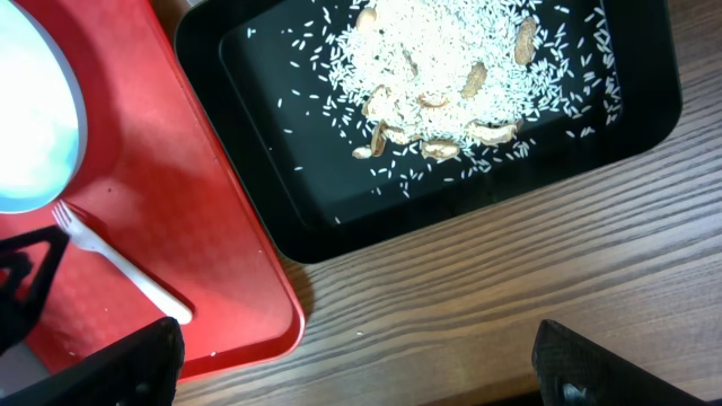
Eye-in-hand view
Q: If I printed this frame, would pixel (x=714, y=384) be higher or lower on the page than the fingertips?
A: Pixel (x=714, y=384) is lower in the frame.
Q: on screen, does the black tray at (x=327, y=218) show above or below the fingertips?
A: The black tray at (x=327, y=218) appears above the fingertips in the shot.
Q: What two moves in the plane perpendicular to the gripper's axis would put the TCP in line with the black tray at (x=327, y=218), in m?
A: The gripper should go 0.026 m to the left and 0.066 m down.
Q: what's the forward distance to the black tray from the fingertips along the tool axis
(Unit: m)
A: 0.196 m from the fingertips.
